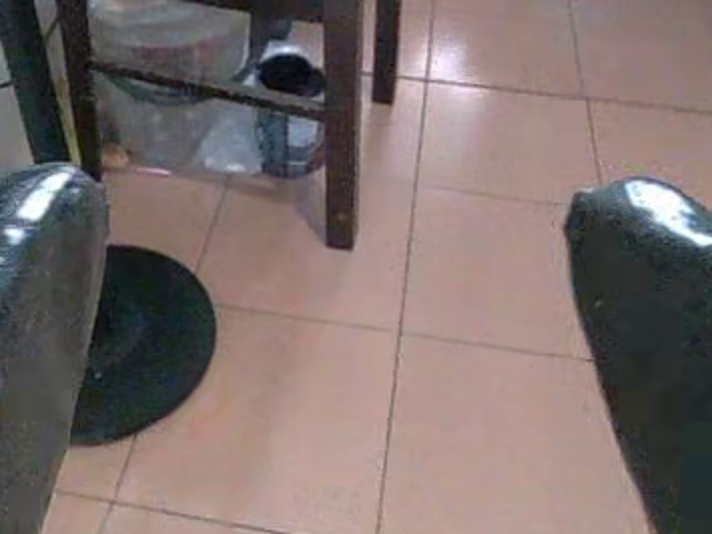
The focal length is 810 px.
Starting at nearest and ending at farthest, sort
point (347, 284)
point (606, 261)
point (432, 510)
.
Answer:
point (606, 261), point (432, 510), point (347, 284)

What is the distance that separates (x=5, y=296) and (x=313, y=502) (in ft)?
2.776

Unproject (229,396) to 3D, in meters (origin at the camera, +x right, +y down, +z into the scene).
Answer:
(-0.146, 0.148, 0.949)

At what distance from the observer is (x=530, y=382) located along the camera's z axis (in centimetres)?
98.3

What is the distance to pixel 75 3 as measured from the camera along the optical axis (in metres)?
0.934

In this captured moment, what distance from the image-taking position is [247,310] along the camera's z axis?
102.7cm

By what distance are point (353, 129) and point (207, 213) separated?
0.283 metres

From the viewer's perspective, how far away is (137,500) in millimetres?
869

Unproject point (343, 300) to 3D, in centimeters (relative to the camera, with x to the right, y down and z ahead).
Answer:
(-1.6, 4.1, 104.6)

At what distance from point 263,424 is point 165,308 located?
0.190 m

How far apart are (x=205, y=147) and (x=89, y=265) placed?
3.534ft

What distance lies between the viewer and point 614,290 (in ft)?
0.301

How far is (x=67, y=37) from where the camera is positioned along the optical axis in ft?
3.181

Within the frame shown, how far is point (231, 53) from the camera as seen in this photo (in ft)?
3.488

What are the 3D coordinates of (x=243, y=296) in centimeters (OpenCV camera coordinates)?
(-14.3, 3.6, 104.1)

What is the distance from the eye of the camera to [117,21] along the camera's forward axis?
0.952 m

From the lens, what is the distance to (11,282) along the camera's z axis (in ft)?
0.229

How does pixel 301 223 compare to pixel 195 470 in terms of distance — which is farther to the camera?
pixel 301 223

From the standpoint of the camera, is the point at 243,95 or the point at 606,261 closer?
the point at 606,261

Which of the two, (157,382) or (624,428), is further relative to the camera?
(157,382)

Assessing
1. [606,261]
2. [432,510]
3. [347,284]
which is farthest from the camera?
[347,284]

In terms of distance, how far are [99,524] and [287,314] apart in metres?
0.326
